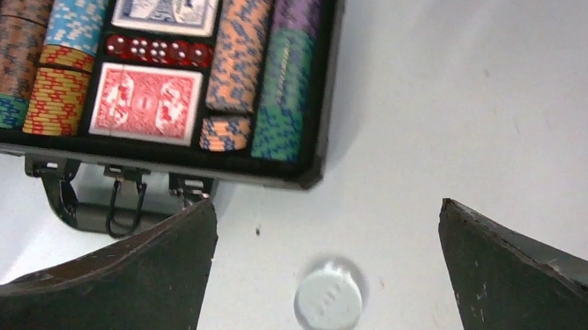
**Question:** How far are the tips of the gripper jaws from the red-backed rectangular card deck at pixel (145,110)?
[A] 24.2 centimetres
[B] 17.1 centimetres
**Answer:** [A] 24.2 centimetres

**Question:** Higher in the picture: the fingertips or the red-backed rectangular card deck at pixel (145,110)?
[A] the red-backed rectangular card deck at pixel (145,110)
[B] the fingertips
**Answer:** [A] the red-backed rectangular card deck at pixel (145,110)

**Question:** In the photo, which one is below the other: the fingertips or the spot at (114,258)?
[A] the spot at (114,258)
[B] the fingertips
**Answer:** [A] the spot at (114,258)

